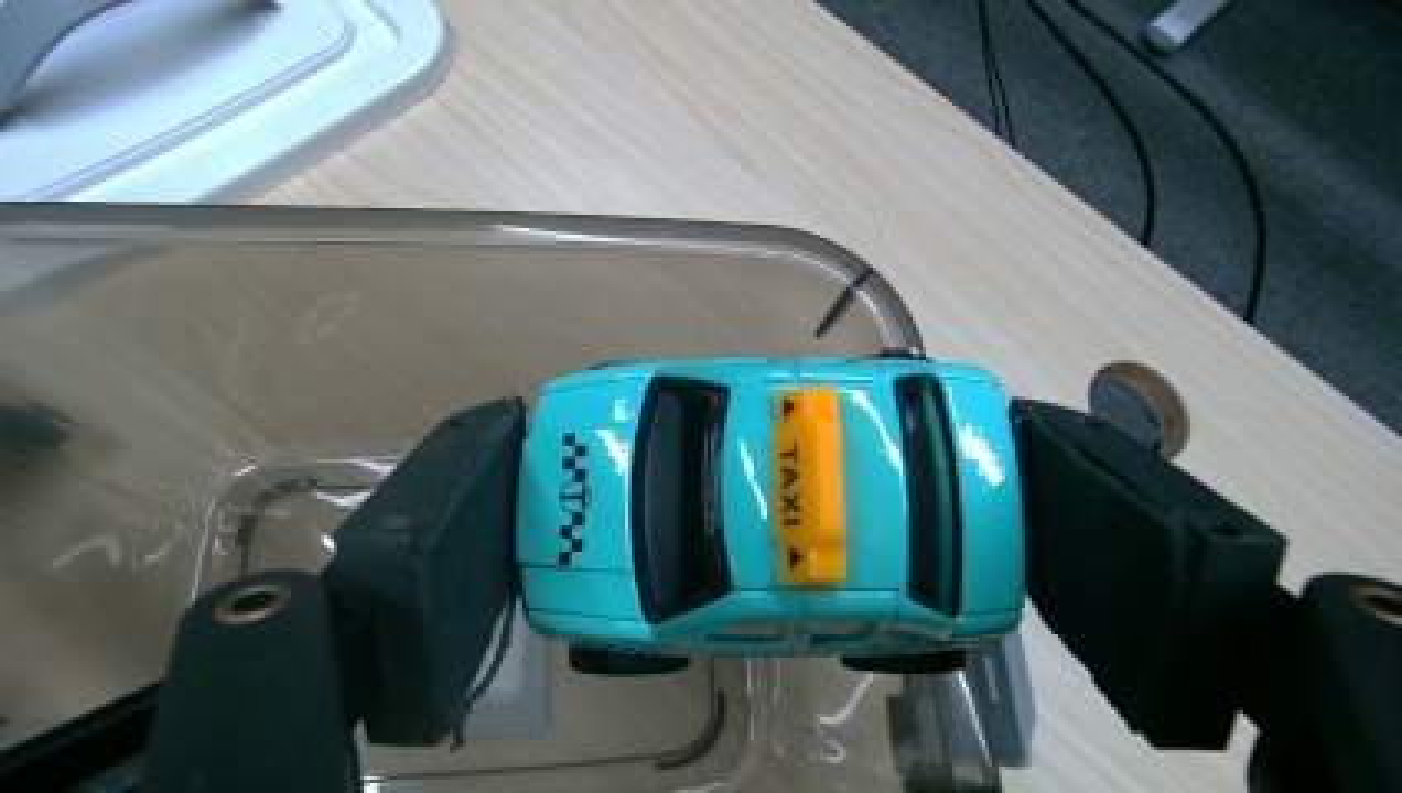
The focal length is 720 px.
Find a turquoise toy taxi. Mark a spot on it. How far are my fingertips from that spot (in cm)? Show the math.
Where the fingertips would meet: at (756, 437), depth ≈ 11.2 cm
Turquoise toy taxi: at (768, 493), depth ≈ 7.5 cm
Ahead = object depth − fingertip depth = 7.5 − 11.2 = -3.7 cm
Right of the fingertips ≈ -0.2 cm
Down from the fingertips ≈ 0.4 cm
Total distance = √(ahead² + right² + down²) = √((-3.7)² + (-0.2)² + 0.4²) = 3.7 cm
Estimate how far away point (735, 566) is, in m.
0.075
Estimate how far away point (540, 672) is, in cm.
25.1
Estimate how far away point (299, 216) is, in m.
0.167
